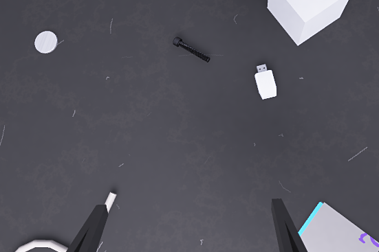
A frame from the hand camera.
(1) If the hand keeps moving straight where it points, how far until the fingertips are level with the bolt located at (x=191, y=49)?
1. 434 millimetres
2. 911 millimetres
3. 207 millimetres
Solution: 3
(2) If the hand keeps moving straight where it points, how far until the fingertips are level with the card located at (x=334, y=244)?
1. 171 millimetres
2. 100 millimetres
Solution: 2
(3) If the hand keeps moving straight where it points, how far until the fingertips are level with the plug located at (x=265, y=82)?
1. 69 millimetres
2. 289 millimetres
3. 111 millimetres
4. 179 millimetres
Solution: 4
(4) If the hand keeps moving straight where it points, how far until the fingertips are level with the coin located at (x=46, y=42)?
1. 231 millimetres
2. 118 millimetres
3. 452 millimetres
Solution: 1
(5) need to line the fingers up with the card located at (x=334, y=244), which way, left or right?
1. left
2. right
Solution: 2
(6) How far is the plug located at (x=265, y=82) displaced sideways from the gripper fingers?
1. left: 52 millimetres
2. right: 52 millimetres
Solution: 2
